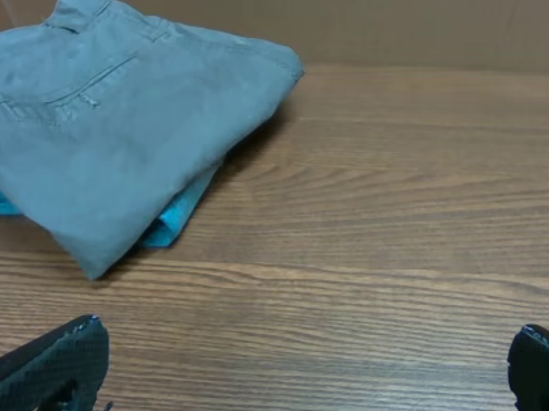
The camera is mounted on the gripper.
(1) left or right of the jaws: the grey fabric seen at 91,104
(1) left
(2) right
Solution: (1)
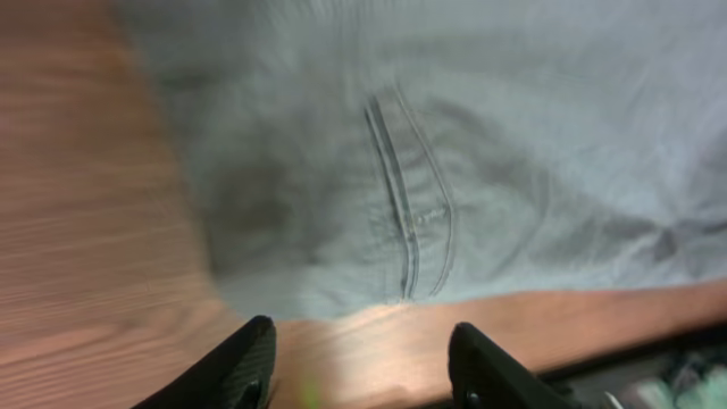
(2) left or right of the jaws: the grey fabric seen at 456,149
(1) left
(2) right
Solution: (2)
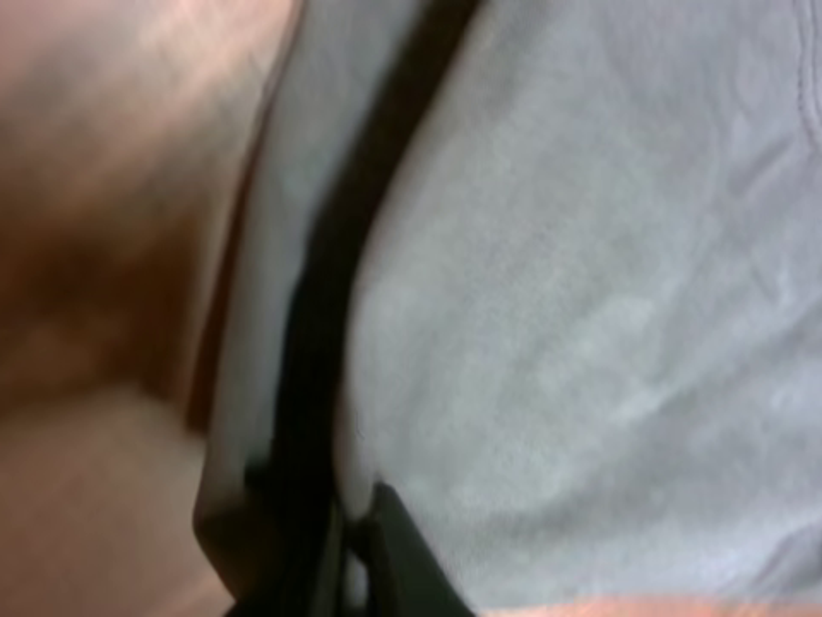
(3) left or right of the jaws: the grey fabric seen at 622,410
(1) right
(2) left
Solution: (1)
